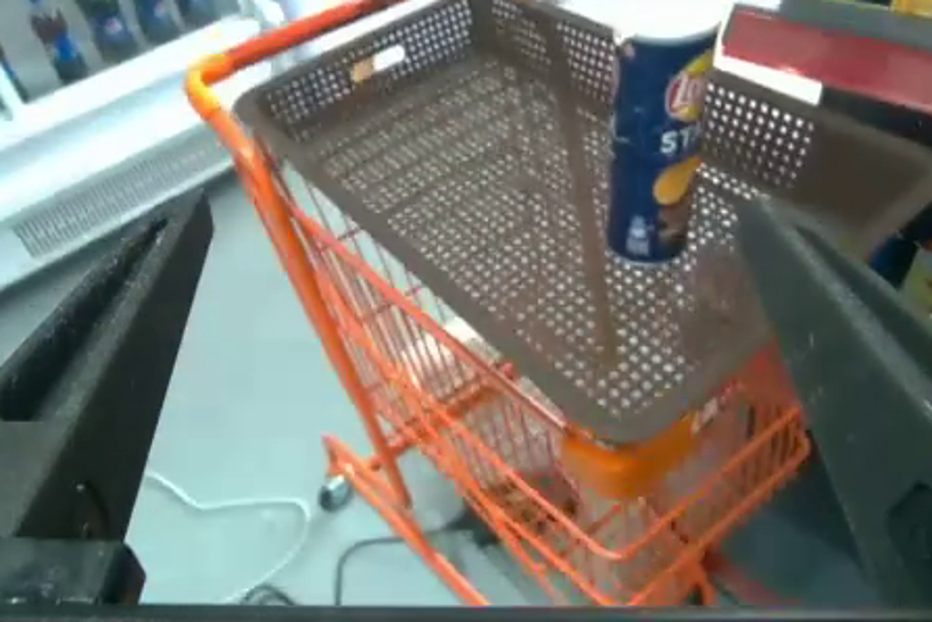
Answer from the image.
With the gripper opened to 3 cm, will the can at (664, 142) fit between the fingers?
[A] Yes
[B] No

[B] No

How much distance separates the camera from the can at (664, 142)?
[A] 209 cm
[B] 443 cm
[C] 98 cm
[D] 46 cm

[D] 46 cm

